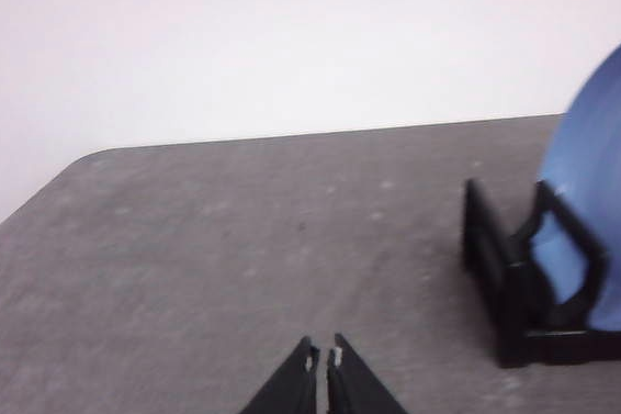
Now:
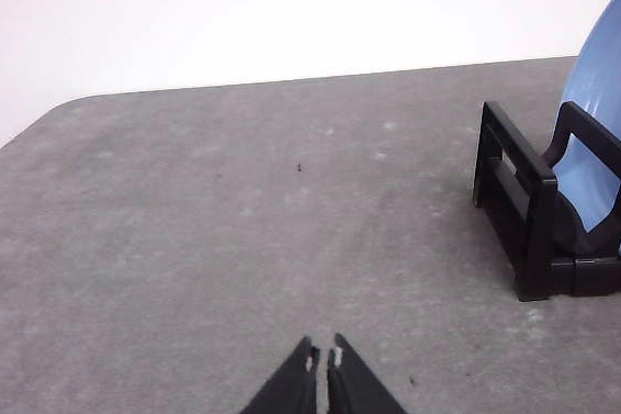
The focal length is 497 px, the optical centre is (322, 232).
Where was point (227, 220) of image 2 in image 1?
[233, 279]
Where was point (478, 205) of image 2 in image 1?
[465, 269]
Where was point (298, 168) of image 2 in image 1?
[300, 227]
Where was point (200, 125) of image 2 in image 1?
[211, 181]
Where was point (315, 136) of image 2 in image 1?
[318, 194]
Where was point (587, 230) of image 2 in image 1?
[561, 300]
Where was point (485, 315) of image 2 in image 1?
[466, 381]
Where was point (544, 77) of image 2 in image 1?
[536, 137]
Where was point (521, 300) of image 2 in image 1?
[500, 367]
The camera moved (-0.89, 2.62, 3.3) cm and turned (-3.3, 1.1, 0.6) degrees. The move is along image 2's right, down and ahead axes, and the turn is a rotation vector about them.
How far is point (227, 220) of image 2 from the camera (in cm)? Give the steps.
In image 1: (233, 279)
Lens distortion: small
With the camera's turn undone = (233, 279) rotated by (3.3, -1.1, -0.6) degrees = (224, 251)
Parallax in y = 251 - 220 = 31 px
Pixels from centre = 251 - 232 = 19 px
Depth = (focal length * move down - pixels from centre * move ahead) / parallax = (497 * 2.62 - 19 * 3.3) / 31 = (1302.14 - 62.7) / 31 = 1239.44 / 31 = 40.0 cm
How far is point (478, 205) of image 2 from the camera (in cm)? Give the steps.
In image 1: (465, 269)
Lens distortion: small
With the camera's turn undone = (465, 269) rotated by (3.3, -1.1, -0.6) degrees = (455, 239)
Parallax in y = 239 - 205 = 34 px
Pixels from centre = 239 - 232 = 7 px
Depth = (focal length * move down - pixels from centre * move ahead) / parallax = (497 * 2.62 - 7 * 3.3) / 34 = (1302.14 - 23.1) / 34 = 1279.04 / 34 = 37.6 cm
